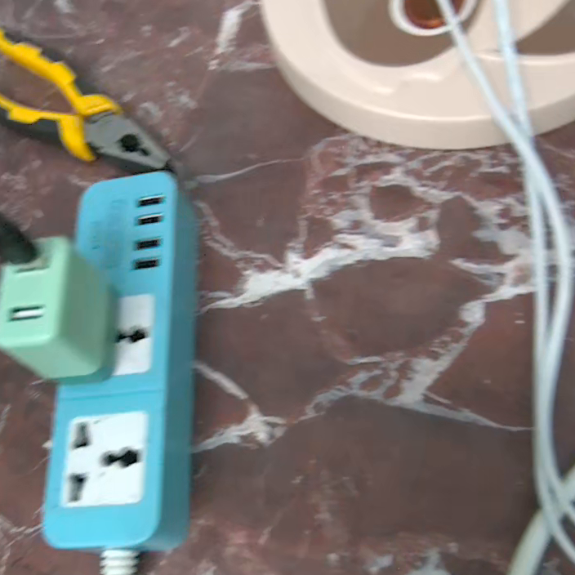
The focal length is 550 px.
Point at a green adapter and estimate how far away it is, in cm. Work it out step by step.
Location: (51, 320)
Edge pixels: (53, 238), (53, 380)
Size in pixels = 380 - 238 = 142 px
Actual size ≈ 5.0 cm
Distance from the camera = focal length × actual size / size in pixels = 550 × 5.0 / 142 = 19.4 cm
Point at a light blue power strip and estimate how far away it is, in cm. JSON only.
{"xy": [168, 374], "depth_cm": 23.1}
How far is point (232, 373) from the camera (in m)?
0.255
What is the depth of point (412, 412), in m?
0.232
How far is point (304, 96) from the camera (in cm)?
29.8
